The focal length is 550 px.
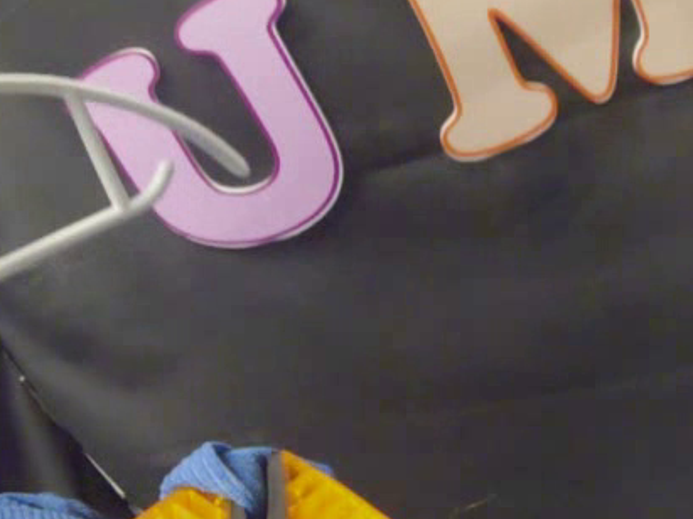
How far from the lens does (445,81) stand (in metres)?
0.469

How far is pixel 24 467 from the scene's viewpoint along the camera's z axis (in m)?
0.698

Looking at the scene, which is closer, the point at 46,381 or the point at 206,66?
the point at 206,66

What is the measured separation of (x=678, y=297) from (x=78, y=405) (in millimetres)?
842

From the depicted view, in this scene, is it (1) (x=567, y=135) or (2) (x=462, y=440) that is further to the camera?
(2) (x=462, y=440)

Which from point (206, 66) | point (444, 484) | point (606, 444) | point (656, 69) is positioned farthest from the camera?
point (444, 484)

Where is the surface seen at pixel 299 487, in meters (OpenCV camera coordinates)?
(-0.009, 0.064, 0.122)

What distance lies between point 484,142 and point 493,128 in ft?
0.056

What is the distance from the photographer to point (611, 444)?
621mm

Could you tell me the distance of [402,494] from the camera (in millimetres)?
714

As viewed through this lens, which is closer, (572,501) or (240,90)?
(240,90)

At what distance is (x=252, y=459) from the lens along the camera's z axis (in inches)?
5.21

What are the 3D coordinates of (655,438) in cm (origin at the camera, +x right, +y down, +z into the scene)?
(43.0, 27.3, 60.8)

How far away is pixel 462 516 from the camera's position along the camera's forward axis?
0.721 metres

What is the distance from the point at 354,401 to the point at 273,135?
0.376 m

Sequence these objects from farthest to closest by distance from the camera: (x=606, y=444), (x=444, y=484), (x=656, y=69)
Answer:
(x=444, y=484), (x=606, y=444), (x=656, y=69)

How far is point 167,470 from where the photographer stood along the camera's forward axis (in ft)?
2.496

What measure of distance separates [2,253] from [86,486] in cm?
48.1

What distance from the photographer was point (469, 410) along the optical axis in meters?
0.631

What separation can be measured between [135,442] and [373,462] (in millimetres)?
365

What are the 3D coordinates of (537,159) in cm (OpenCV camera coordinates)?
(18.9, -10.7, 49.5)

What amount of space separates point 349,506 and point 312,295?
49.4 centimetres

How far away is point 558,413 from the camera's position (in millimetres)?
611
